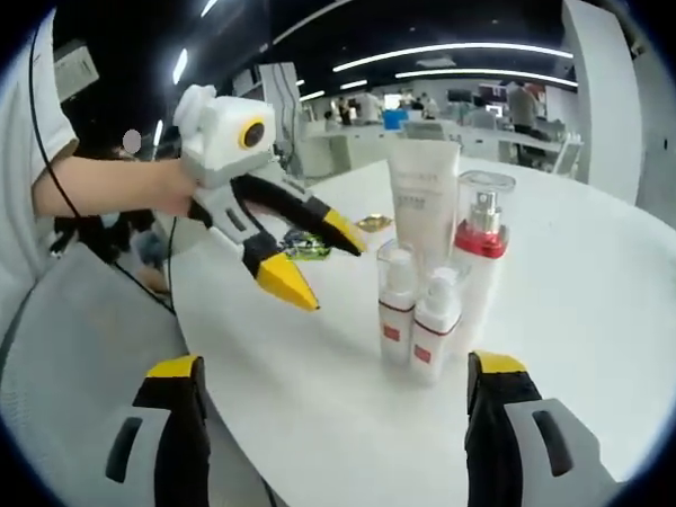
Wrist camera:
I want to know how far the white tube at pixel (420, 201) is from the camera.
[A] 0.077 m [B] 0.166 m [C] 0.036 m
B
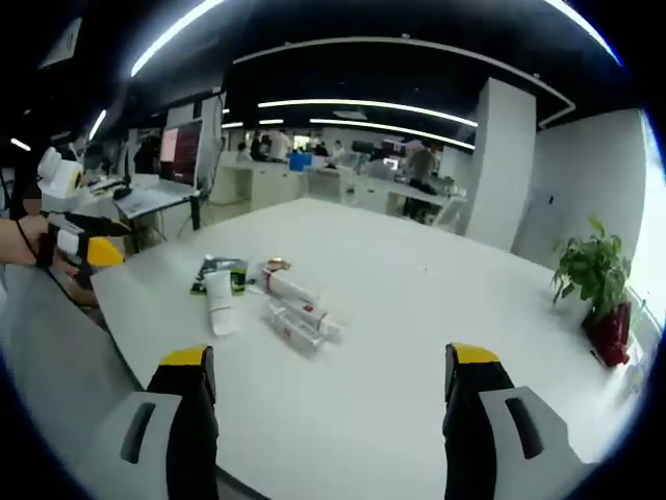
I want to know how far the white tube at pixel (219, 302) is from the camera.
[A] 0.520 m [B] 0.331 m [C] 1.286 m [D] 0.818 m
B
